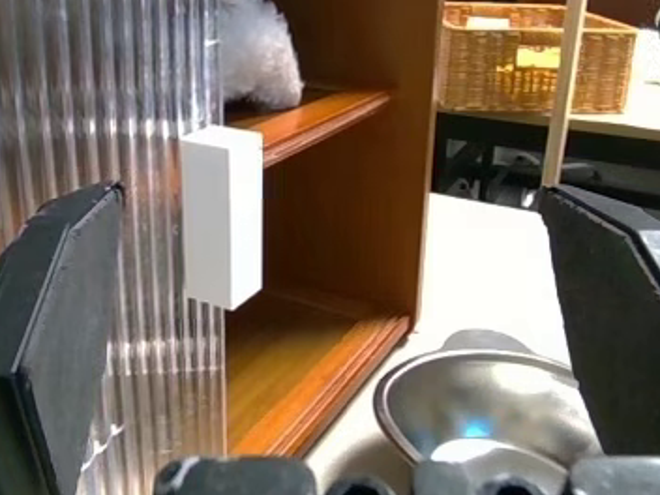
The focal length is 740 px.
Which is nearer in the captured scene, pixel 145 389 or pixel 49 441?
pixel 49 441

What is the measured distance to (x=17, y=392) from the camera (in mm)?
70

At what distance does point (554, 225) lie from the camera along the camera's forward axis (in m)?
0.111

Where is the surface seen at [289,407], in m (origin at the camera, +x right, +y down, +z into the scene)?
(-0.022, 0.086, 0.412)

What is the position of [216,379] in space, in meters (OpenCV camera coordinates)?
(-0.046, 0.053, 0.305)

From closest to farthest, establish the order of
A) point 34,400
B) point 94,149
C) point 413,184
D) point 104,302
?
point 34,400, point 104,302, point 94,149, point 413,184

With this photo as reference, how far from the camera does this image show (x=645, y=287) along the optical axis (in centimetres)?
8.4

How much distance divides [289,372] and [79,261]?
0.367m

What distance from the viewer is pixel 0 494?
0.074m

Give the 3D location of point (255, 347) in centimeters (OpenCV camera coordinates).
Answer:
(-4.7, 6.3, 47.5)

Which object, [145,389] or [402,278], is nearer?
[145,389]

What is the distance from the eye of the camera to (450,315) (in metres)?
0.592

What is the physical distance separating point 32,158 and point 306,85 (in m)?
0.294

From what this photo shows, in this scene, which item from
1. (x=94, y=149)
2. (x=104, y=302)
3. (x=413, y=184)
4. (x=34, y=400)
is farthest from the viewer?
(x=413, y=184)

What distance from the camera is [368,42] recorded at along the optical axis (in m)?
0.456

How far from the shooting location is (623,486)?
0.065 metres

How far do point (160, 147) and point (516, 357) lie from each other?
0.250 meters

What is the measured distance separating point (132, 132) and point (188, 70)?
33mm

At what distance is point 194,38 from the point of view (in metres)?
0.248

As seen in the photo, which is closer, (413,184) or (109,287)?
(109,287)

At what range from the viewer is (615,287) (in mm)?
91

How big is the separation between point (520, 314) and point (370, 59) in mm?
250

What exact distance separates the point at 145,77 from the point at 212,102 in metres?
0.036
